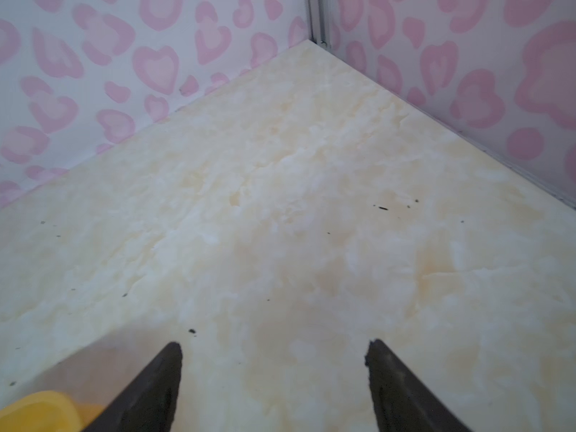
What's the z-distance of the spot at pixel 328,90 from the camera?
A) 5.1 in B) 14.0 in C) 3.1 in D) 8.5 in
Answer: B)
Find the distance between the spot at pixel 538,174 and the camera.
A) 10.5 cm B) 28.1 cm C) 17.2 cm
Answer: B)
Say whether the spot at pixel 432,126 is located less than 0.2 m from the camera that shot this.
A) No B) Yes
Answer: A)
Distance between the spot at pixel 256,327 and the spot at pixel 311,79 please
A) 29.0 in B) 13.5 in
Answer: B)
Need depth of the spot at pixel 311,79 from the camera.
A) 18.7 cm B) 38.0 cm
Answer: B)
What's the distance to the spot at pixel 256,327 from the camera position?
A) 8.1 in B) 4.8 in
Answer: A)
